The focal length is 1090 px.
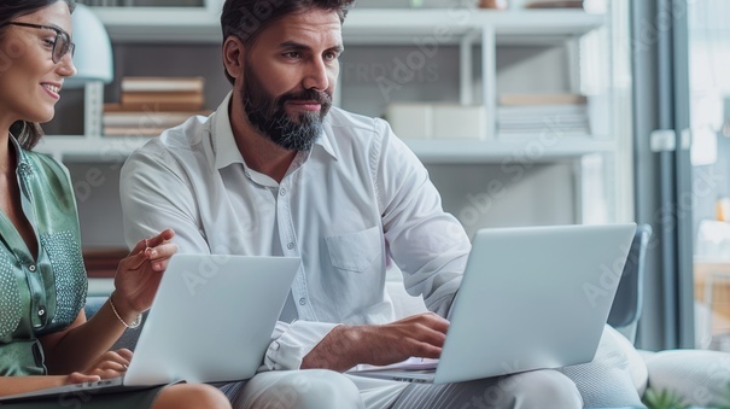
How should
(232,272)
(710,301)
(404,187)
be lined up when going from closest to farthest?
(232,272), (404,187), (710,301)

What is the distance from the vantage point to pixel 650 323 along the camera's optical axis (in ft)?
11.5

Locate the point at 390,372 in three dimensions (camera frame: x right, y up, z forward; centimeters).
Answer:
(4, -26, 172)

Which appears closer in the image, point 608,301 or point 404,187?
point 608,301

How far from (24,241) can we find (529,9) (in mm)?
2386

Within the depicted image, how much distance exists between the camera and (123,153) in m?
3.46

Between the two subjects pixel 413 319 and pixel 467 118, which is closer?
pixel 413 319

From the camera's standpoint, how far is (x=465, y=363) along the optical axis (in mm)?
1478

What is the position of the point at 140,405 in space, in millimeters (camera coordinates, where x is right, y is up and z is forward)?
(-274, -245, 1341)

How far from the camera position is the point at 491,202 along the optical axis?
389 centimetres

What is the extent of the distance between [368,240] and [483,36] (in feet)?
5.91

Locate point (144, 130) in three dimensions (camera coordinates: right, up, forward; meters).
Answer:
(-0.70, 0.23, 3.46)

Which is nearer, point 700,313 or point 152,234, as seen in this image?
point 152,234

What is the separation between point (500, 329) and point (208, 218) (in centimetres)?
61

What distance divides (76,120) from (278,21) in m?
2.03

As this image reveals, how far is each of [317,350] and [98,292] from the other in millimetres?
1881

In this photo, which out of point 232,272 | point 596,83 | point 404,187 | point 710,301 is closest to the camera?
point 232,272

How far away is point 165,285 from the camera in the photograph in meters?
1.27

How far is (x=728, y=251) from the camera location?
120 inches

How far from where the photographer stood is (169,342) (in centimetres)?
134

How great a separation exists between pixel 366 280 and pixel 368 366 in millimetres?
194

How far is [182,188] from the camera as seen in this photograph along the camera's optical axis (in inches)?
72.4

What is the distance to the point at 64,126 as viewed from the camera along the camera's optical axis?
3771mm
